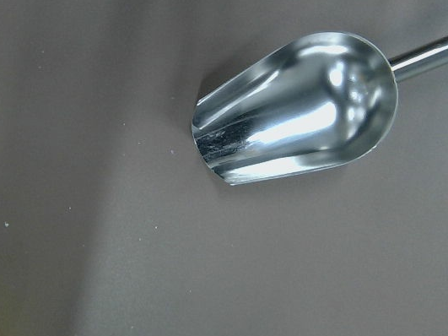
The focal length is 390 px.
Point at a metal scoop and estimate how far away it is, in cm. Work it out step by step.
Location: (311, 107)
Opposite edges: (317, 33), (343, 164)
Size in the image = √((343 − 317)² + (164 − 33)²) = 134 px
Physical size ≈ 9.6 cm
Distance from the camera = focal length × physical size / size in the image = 390 × 9.6 / 134 = 27.9 cm
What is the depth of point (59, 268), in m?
0.313
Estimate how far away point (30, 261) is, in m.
0.311
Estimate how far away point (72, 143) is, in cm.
30.5
